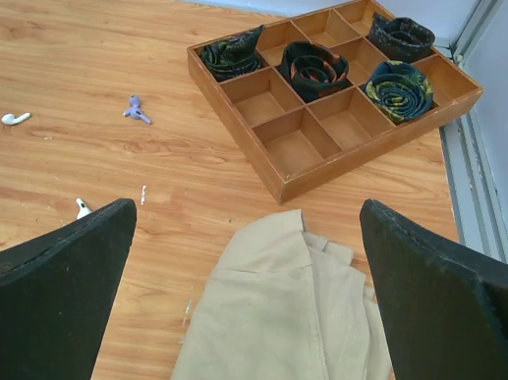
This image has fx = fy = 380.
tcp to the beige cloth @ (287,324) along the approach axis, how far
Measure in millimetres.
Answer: That'd be 24 mm.
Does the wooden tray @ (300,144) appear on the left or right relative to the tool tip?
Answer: Right, as far as I can tell.
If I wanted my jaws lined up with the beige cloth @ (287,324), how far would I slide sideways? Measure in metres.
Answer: Probably 0.027 m to the right.
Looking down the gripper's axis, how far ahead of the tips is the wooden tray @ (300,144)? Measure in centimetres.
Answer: 26.3 cm.
